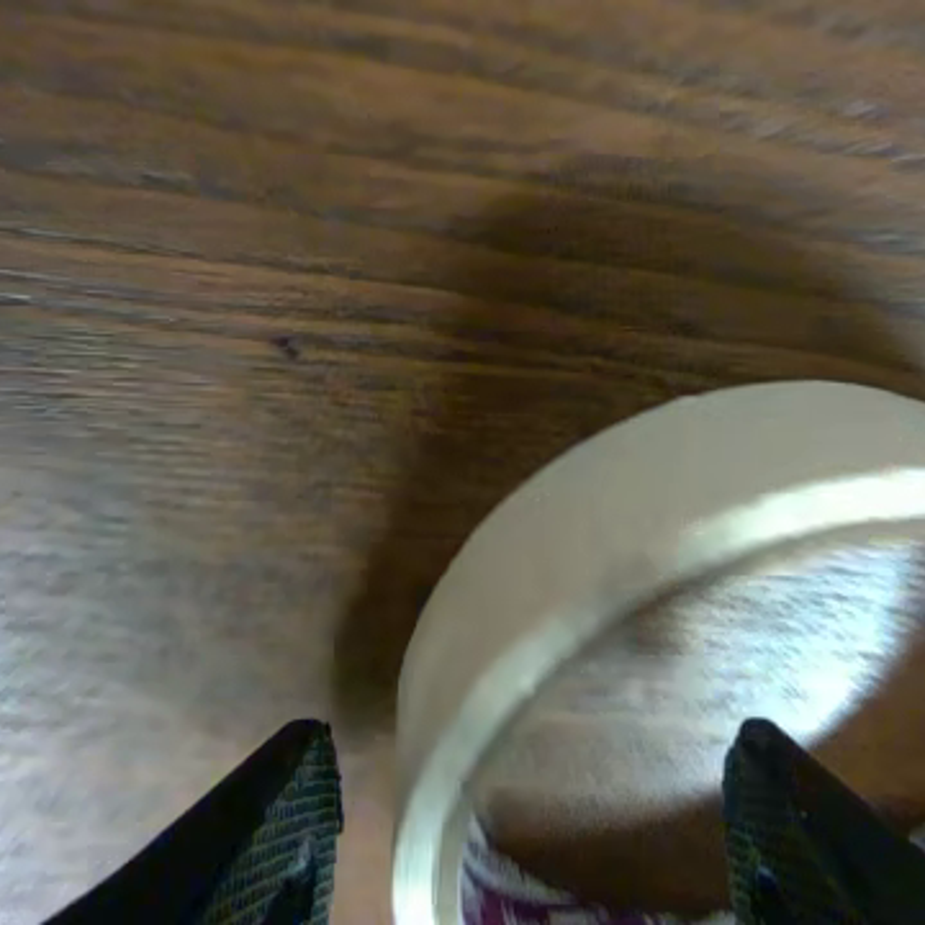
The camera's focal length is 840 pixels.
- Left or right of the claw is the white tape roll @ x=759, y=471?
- Right.
